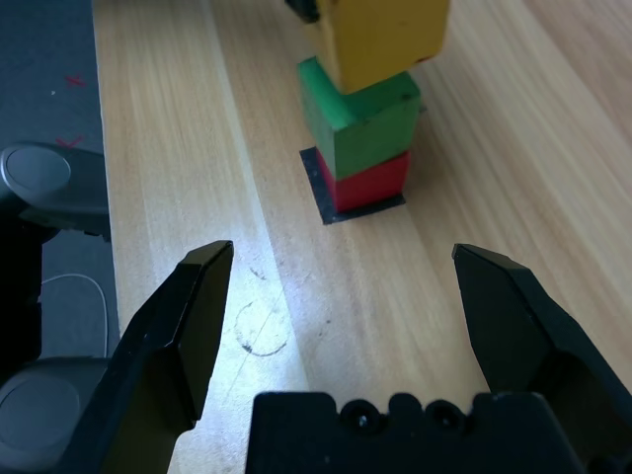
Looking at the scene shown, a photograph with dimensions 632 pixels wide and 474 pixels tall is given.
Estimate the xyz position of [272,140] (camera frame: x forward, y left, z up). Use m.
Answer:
(0.256, 0.025, 0.063)

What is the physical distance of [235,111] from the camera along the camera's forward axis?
26.8 cm

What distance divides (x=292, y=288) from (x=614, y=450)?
6.33 inches

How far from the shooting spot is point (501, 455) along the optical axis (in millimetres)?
54

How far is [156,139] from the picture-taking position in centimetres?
26.5

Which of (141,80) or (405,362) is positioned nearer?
(405,362)

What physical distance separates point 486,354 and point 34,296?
43.7 centimetres

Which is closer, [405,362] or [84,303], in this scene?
[405,362]

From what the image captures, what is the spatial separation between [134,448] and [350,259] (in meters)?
0.162

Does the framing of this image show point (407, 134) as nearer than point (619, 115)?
Yes

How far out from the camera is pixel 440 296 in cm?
20.5

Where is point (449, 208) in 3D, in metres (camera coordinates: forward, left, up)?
(0.225, -0.081, 0.016)

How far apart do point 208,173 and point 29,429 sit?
0.857 ft

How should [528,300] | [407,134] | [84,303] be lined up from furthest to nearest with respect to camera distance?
[84,303], [407,134], [528,300]

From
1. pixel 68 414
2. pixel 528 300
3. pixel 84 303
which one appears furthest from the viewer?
pixel 84 303

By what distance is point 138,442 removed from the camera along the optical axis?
2.74 inches

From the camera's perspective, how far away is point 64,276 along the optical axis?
103.8 centimetres

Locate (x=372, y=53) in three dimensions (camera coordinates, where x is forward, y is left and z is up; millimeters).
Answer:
(128, -21, 61)

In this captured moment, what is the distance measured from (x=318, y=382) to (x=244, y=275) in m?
0.072

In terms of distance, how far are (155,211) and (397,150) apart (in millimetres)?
151

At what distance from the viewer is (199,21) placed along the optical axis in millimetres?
307

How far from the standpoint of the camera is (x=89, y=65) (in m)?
1.328

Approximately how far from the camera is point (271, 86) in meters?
0.274
